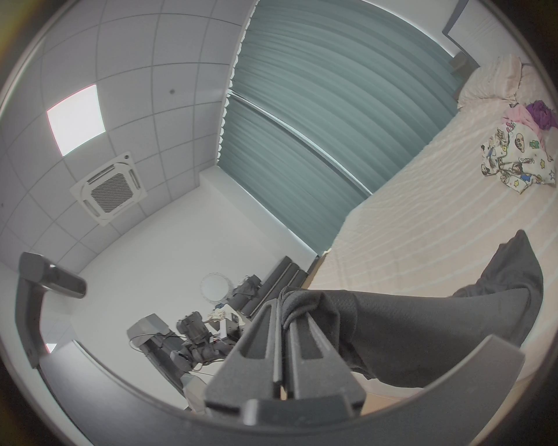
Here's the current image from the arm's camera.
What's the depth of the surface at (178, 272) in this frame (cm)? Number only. 216.7
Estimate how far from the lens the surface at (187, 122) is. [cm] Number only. 177.2
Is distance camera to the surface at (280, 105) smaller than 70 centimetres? No
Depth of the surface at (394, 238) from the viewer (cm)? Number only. 59.3
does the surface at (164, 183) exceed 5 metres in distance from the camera No
